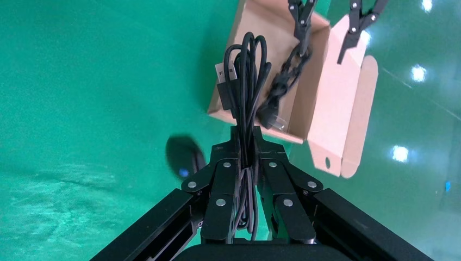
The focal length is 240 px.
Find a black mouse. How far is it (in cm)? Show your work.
Location: (185, 154)
Edges: (169, 164), (197, 145)
Apparent span = sqrt((197 - 169)^2 + (164 - 145)^2) = 34 px
Real span ≈ 5.4 cm
Distance from the camera = focal length * real span / apparent span = 240 * 5.4 / 34 = 38.1 cm
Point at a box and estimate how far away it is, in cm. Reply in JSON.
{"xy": [325, 105], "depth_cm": 49.7}
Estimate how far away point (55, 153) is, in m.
0.311
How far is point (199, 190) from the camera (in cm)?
9.9
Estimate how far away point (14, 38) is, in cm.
29.1
